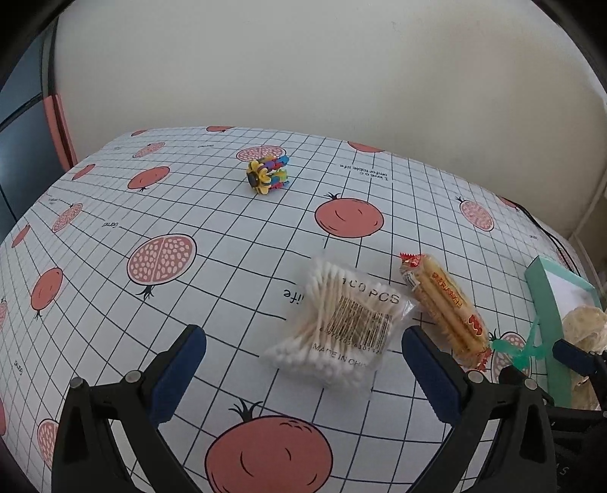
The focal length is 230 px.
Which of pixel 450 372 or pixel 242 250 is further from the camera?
pixel 242 250

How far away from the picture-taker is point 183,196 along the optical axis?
24.0cm

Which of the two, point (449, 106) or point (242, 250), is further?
point (449, 106)

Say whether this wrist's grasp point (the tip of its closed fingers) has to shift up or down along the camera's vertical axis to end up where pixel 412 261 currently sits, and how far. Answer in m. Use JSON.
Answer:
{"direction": "up", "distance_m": 0.034}

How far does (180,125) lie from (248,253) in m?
0.570

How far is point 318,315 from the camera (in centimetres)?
12.3

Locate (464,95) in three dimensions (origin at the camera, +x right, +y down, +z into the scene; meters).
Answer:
(0.304, -0.311, 0.272)

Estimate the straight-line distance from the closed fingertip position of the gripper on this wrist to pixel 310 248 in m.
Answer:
0.078

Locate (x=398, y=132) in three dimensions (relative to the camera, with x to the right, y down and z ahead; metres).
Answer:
(0.190, -0.255, 0.384)

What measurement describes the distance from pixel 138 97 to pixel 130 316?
2.442ft

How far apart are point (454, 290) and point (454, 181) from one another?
0.913 ft

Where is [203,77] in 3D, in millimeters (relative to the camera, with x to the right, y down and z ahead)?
(-238, -442, 395)

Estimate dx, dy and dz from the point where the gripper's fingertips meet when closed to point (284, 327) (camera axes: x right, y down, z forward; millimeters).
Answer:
(-12, 9, 17)

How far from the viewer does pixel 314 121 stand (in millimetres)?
423

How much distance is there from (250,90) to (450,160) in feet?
1.485

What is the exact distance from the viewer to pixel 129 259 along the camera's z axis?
176 mm

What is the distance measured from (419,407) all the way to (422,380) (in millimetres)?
58

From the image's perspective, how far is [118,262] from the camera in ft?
0.566

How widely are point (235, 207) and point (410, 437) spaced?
9.68 inches

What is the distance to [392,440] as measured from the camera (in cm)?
9.9

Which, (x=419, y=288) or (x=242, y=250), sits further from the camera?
(x=242, y=250)

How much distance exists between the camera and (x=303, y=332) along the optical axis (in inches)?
4.67

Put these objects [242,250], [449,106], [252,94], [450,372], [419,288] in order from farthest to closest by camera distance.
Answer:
[252,94] → [449,106] → [242,250] → [419,288] → [450,372]

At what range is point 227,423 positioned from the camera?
104 millimetres

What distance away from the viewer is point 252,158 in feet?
0.996

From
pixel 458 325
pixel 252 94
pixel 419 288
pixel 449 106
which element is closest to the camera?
pixel 458 325

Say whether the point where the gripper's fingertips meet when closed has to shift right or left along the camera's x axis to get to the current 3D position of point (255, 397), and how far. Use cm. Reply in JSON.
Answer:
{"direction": "left", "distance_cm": 2.7}
